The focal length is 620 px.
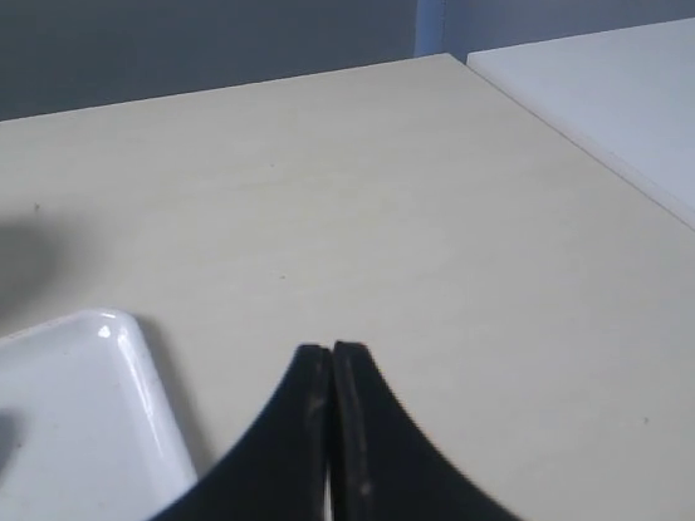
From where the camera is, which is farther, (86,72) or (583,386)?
(86,72)

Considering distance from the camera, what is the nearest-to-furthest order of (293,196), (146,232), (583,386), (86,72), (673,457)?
1. (673,457)
2. (583,386)
3. (146,232)
4. (293,196)
5. (86,72)

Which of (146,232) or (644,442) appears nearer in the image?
(644,442)

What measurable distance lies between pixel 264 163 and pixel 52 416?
0.272 meters

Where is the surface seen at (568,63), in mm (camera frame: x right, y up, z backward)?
(239, 213, -666)

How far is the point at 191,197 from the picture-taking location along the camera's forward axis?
1.605ft

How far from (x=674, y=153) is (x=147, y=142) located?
454mm

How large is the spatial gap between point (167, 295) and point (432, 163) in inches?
9.69

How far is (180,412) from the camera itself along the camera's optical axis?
329 mm

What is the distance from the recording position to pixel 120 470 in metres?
0.302

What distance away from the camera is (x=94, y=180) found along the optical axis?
1.685 feet

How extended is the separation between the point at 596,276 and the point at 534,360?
0.089 metres

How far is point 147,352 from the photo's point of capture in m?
0.351

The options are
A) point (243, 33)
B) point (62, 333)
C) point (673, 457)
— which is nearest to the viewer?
point (673, 457)

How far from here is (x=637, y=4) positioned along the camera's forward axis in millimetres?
1073

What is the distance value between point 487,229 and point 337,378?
0.364 m

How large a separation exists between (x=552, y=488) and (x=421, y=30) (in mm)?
837

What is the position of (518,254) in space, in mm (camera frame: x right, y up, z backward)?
(116, 5, -424)

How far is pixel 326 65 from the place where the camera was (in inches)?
37.66

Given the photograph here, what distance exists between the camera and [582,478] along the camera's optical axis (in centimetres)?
29.6

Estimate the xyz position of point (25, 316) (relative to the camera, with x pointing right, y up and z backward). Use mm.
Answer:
(-201, -35, -389)

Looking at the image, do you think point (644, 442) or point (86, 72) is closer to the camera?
point (644, 442)

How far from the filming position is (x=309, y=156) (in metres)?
0.535
